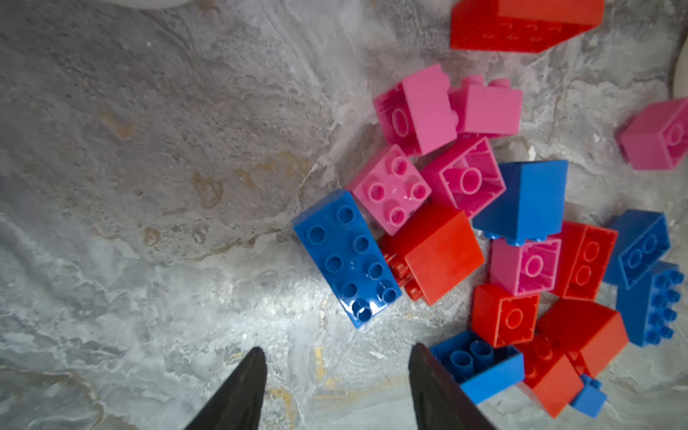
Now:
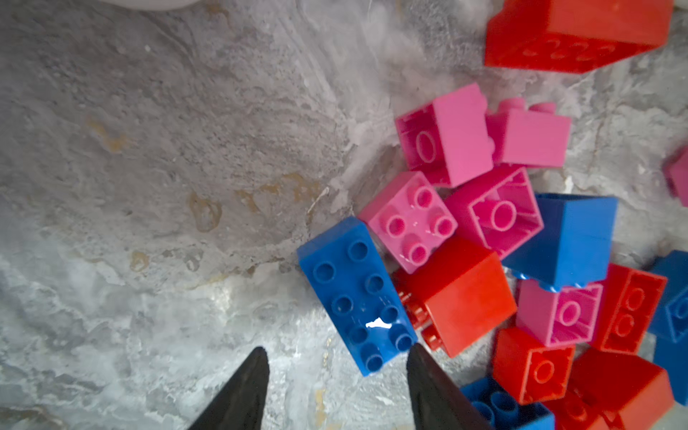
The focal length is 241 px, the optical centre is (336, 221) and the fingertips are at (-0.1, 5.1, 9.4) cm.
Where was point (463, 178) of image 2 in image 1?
[431, 147]
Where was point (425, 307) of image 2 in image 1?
[405, 262]
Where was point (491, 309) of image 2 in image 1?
[462, 261]
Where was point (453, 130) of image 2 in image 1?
[420, 105]
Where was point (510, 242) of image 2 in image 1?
[477, 204]
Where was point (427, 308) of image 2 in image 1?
[407, 262]
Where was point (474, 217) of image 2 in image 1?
[444, 182]
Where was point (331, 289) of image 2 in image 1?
[323, 250]
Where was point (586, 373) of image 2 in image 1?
[551, 320]
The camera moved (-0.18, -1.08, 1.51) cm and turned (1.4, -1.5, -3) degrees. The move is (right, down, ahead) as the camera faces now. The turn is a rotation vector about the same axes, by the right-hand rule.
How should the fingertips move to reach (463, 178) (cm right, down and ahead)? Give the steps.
Match in image 1: (431, 147)
Lens distortion: small
With the camera's turn undone = (431, 147) rotated by (-1.4, 1.5, 3) degrees = (441, 158)
Shift in x = 441 - 463 = -22 px
Pixels from centre = 441 - 336 = 105 px
Depth = (focal length · move right - pixels from centre · move ahead) / shift = (241 · (-0.18) - 105 · 1.51) / (-22) = (-43.38 - 158.55) / (-22) = -201.93 / (-22) = 9.2 cm
Right of the camera = (x - centre x) · depth / focal length = (463 - 336) · 9.2 / 241 = 4.8 cm
Down from the camera = (y - centre y) · depth / focal length = (178 - 221) · 9.2 / 241 = -1.6 cm
Offset = (right, down, depth) - fingertips = (4.8, -1.6, 9.2) - (-0.1, 5.1, 9.4) = (4.9, -6.7, -0.2) cm
Between the fingers? no
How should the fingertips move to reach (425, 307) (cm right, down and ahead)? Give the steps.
Match in image 1: (405, 262)
Lens distortion: small, but non-square pixels can throw off triangulation
Estimated depth ≈ 10.3 cm
Right of the camera ≈ 3.8 cm
Down from the camera ≈ 3.4 cm
Offset = (right, down, depth) - fingertips = (3.8, 3.4, 10.3) - (-0.1, 5.1, 9.4) = (3.9, -1.7, 0.9) cm
Between the fingers? maybe
